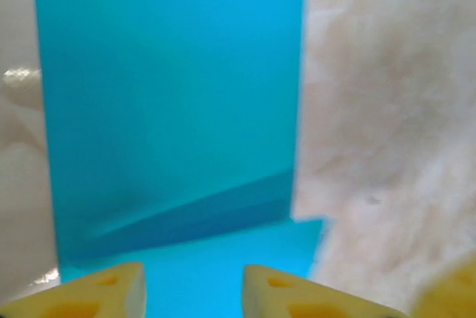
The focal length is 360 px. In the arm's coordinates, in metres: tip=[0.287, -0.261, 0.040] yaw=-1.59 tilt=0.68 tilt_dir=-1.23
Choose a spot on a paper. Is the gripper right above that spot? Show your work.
Paper: at (170, 65)
Spot straight below the gripper: (145, 242)
Error right in the picture: about 0.010 m
Error up in the picture: about 0.055 m
Picture right, in the arm's axes = (cos(yaw), sin(yaw)) = (cos(-1.59), sin(-1.59)) = (-0.019, -1.000)
Picture up, in the arm's axes = (-sin(yaw), cos(yaw)) = (1.000, -0.019)
Move = error right * picture right + error up * picture up = 0.010 * (-0.019, -1.000) + 0.055 * (1.000, -0.019) = (0.055, -0.011) m
New position = tip + move = (0.287, -0.261) + (0.055, -0.011) = (0.342, -0.272) m
Length of the move = sqrt(0.055^2 + (-0.011)^2) = 0.056 m
Lined up (within 0.02 m)? 0.056 >= 0.02, so no
